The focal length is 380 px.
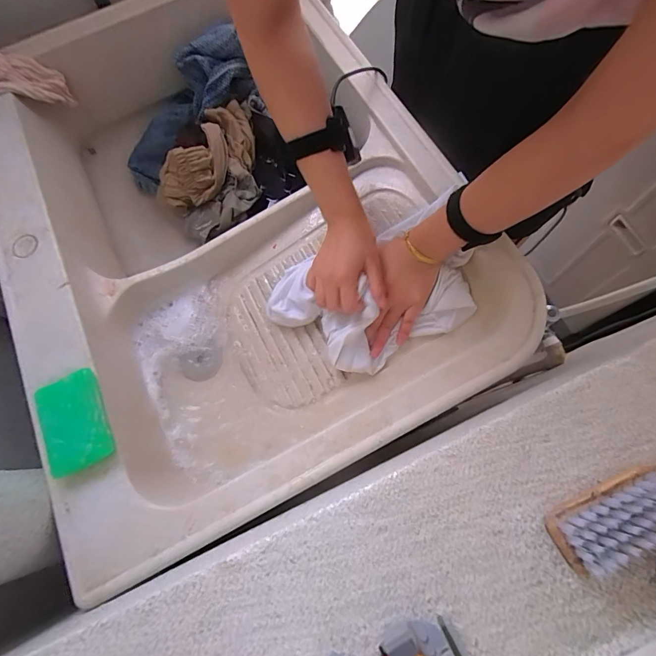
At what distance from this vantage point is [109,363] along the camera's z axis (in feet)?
1.77

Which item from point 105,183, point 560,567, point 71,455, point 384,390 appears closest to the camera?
point 560,567

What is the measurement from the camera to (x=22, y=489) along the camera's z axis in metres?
0.39

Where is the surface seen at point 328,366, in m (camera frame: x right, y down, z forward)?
(0.000, 0.051, 0.524)

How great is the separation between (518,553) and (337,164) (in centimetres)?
40.0

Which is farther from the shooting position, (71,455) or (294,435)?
(294,435)

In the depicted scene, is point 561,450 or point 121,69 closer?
point 561,450

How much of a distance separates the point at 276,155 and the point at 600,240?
2.351 ft

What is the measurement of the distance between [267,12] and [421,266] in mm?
301

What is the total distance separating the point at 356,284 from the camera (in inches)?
17.99

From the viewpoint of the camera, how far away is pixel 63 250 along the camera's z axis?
20.66 inches

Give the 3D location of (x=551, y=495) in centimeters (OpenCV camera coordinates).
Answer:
(15.3, 11.4, 26.1)

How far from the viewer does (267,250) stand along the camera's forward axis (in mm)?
590

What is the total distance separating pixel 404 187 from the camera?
537mm

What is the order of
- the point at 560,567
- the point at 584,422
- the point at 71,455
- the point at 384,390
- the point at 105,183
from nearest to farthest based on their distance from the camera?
the point at 560,567, the point at 584,422, the point at 71,455, the point at 384,390, the point at 105,183

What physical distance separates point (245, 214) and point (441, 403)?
460 millimetres

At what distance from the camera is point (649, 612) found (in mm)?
232

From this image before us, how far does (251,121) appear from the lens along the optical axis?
0.70 metres

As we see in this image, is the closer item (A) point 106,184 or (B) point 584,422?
(B) point 584,422

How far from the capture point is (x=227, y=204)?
0.66 meters

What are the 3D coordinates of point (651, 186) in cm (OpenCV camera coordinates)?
(59.5, -26.1, 68.2)

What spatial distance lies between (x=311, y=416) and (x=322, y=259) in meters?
0.21

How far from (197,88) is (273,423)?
62.2 cm
